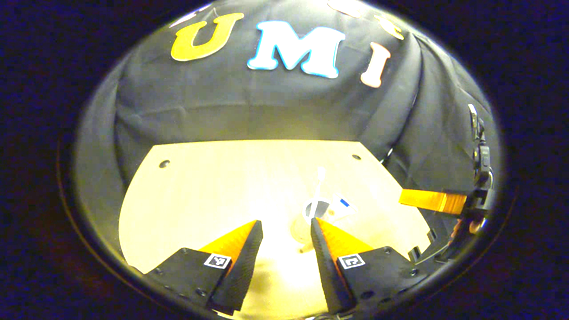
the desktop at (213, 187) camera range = 16.5 inches
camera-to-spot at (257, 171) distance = 20.1 inches
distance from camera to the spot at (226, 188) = 16.7 inches
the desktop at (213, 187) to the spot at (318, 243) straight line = 16.5 inches
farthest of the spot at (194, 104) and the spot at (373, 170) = the spot at (373, 170)
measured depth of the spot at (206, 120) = 23.3 inches
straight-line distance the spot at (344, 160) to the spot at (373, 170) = 6.9 inches
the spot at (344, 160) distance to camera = 25.3 inches
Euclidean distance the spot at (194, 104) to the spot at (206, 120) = 4.8 inches
